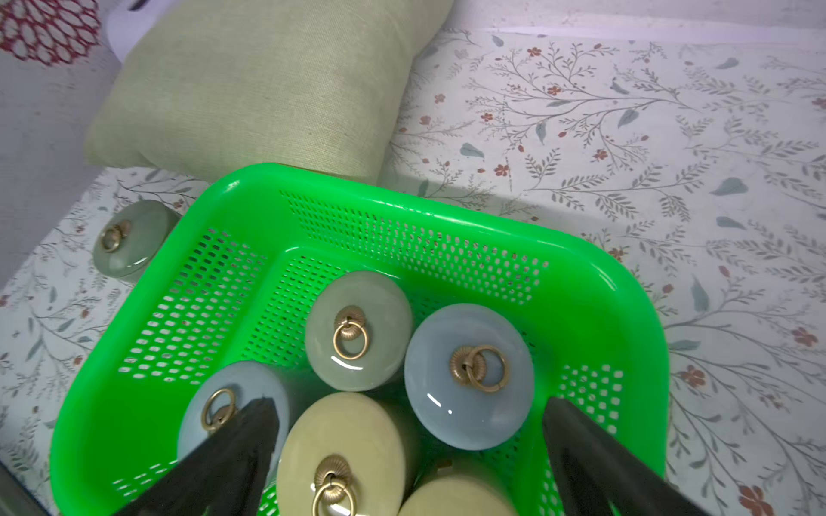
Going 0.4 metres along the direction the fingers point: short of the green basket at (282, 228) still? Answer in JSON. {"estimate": false}
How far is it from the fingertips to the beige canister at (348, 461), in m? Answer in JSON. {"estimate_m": 0.103}
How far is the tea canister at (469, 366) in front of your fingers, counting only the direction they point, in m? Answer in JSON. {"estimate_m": 0.061}
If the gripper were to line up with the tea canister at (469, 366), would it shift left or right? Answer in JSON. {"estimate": "right"}
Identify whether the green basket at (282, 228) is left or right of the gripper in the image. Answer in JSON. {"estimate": "left"}
